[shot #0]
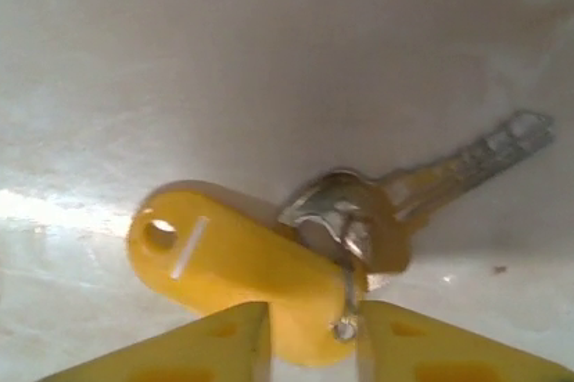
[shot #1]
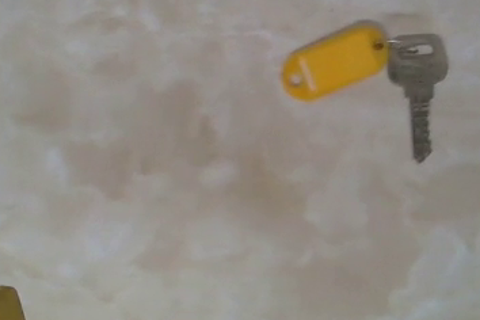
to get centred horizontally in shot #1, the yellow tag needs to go left.
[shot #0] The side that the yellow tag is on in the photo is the left.
